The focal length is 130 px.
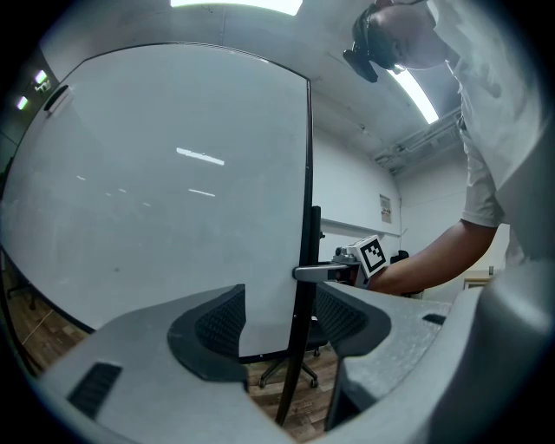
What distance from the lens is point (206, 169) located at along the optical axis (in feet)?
0.503

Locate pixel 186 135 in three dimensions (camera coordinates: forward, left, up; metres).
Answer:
(0.144, 0.135, 0.124)

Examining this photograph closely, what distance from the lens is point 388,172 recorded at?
8.607ft

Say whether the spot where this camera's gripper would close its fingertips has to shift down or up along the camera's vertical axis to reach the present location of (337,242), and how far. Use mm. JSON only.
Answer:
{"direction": "down", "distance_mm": 258}

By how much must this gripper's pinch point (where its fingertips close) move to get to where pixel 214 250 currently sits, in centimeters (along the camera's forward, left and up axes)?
(4.1, 8.9, 1.8)

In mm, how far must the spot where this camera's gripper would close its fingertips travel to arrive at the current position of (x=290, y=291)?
83

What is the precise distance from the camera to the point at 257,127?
18.7 centimetres

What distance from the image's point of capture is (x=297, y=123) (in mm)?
219

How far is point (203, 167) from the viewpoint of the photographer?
0.498 ft

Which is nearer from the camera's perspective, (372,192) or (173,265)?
(173,265)

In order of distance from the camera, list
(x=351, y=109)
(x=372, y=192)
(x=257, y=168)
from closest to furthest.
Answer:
(x=257, y=168)
(x=351, y=109)
(x=372, y=192)

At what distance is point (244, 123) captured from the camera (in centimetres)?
18.0

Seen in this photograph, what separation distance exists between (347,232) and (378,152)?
1985 millimetres

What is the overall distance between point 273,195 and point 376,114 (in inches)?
114.28

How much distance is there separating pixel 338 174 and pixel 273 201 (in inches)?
86.37

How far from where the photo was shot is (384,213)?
90.95 inches

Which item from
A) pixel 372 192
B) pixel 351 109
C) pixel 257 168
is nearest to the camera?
pixel 257 168

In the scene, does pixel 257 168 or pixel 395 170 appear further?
pixel 395 170

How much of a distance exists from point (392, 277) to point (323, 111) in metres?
2.471

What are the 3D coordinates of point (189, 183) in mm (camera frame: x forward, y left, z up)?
(145, 116, 50)

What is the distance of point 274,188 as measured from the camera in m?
0.185

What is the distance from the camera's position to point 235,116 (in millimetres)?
175

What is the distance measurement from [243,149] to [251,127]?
50 mm

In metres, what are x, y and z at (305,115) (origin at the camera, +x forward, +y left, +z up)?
(0.233, -0.055, 0.228)

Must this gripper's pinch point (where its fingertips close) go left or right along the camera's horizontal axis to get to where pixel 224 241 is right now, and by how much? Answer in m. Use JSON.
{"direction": "left", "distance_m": 0.077}

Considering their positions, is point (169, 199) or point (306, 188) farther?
point (306, 188)

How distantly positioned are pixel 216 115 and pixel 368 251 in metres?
0.352
